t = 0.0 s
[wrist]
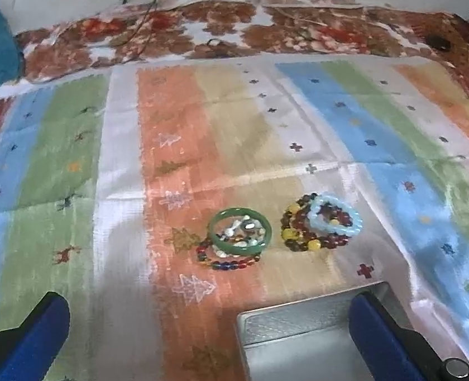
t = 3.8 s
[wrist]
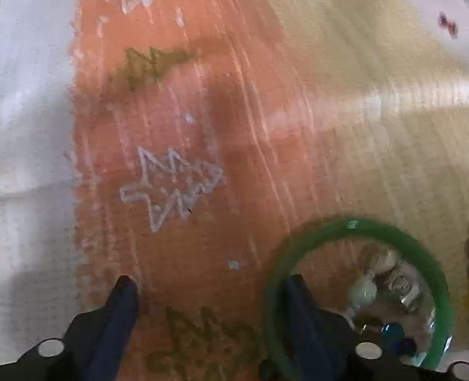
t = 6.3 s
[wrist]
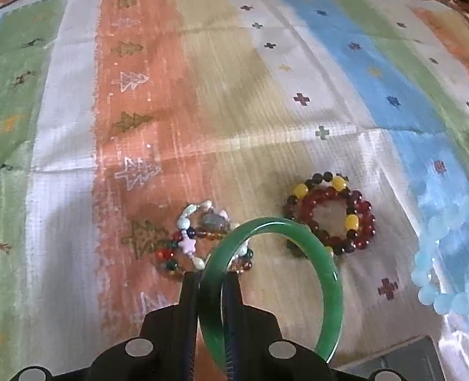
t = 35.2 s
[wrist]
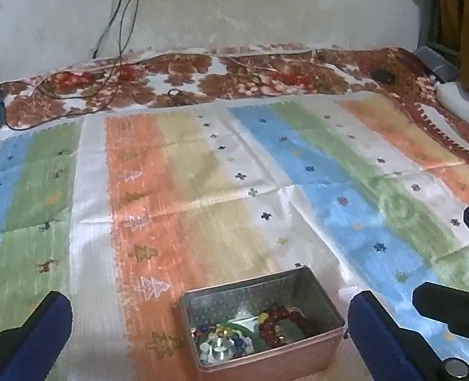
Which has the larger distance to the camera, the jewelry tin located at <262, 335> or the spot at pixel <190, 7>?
the spot at pixel <190, 7>
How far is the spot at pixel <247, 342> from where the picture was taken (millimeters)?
344 millimetres
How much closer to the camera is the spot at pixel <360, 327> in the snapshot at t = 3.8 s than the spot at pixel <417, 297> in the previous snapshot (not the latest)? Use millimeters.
146 millimetres
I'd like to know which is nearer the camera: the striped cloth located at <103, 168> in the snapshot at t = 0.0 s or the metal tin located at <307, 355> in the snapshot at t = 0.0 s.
the metal tin
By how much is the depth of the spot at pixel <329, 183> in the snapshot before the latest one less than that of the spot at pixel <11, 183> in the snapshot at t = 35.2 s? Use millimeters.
252 millimetres
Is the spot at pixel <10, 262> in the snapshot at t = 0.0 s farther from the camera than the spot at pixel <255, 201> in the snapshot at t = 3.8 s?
yes
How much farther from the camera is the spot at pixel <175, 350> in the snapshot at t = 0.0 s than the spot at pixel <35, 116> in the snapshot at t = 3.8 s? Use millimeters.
140 millimetres
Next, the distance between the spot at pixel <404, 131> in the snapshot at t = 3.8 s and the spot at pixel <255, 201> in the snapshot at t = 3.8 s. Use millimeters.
80 millimetres
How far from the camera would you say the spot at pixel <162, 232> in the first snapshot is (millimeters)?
393 millimetres
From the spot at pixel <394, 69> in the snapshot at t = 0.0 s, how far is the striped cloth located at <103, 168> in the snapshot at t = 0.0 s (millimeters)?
770 millimetres
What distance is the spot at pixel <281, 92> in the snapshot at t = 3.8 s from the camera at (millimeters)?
153 millimetres
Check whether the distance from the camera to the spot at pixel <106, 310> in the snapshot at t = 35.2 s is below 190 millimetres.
no
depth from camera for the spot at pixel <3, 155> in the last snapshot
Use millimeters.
659 millimetres
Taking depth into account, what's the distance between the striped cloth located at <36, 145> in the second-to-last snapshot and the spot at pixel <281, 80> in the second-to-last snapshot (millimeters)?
288 millimetres
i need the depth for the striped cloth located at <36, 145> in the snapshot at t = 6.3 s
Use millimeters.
305 millimetres
